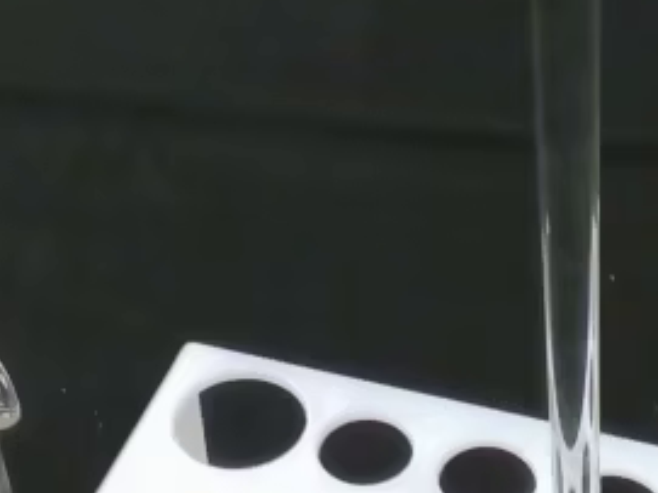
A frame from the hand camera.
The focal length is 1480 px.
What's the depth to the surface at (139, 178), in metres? 0.561
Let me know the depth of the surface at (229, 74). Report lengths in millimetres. 613
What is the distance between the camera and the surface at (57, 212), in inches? 21.5
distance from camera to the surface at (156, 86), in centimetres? 60.7
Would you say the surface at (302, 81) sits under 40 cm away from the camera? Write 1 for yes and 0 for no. 0
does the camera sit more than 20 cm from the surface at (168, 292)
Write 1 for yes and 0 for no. 1
